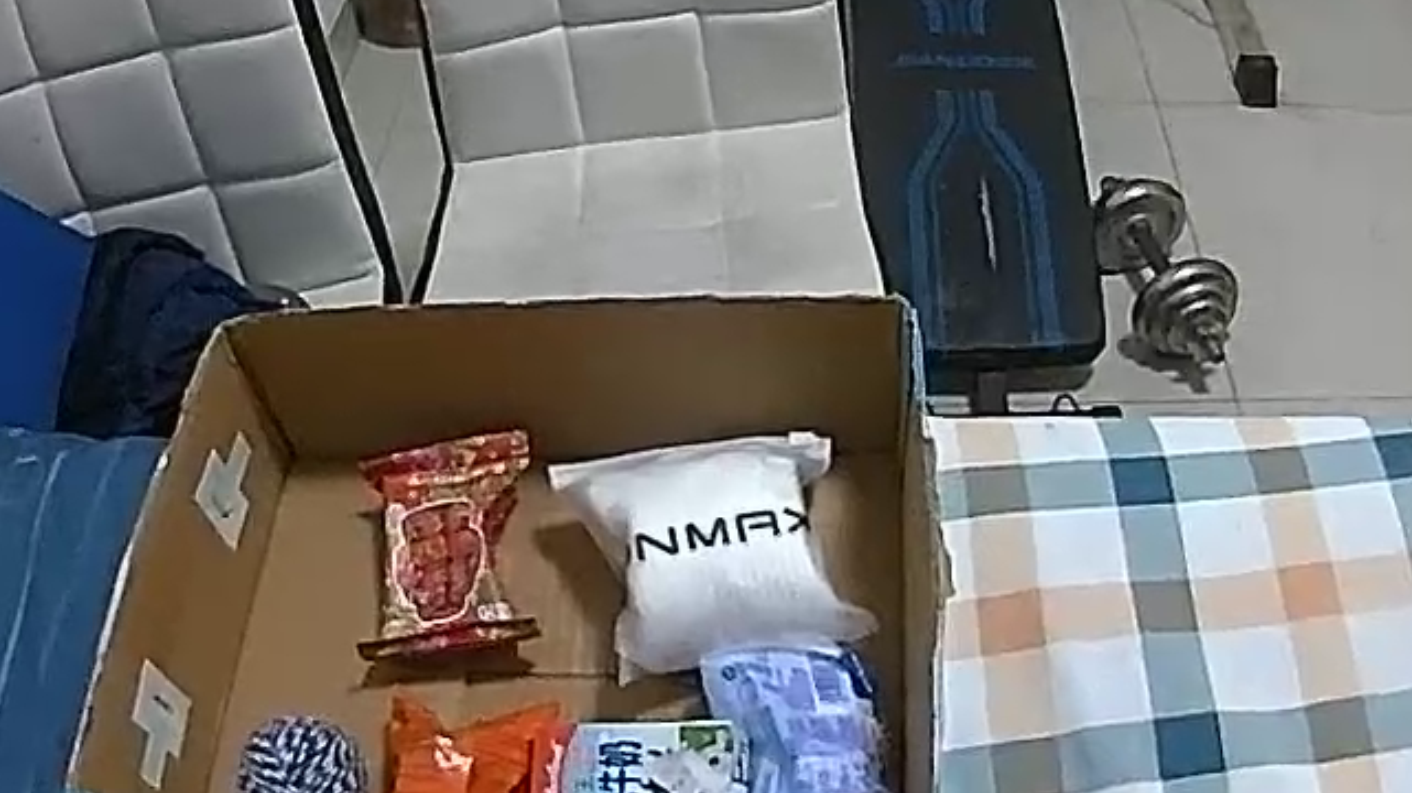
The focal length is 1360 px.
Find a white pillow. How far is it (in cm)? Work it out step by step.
Location: (712, 538)
Opposite edges: (693, 446), (728, 646)
Size in pixels = sqrt((728 - 693)^2 + (646 - 446)^2) = 203 px
Actual size: about 9.3 cm
Distance from the camera = focal length * actual size / size in pixels = 1360 * 9.3 / 203 = 62.3 cm
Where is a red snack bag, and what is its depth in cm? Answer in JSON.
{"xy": [441, 498], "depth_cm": 64.9}
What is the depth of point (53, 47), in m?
1.06
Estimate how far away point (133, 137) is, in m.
1.13
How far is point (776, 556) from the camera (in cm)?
58.9
